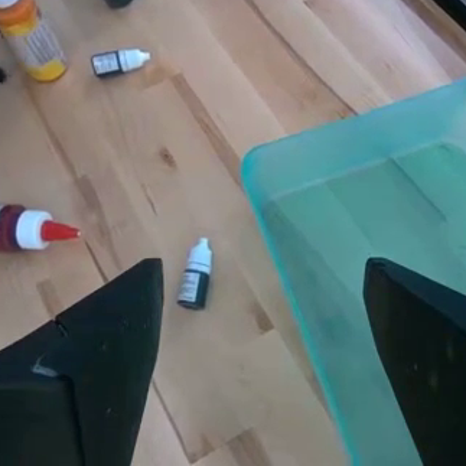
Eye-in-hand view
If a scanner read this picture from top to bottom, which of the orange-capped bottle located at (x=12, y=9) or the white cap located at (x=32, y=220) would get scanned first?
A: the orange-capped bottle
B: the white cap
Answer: A: the orange-capped bottle
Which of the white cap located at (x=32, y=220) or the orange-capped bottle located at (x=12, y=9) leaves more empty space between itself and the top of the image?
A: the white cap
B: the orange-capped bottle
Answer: A: the white cap
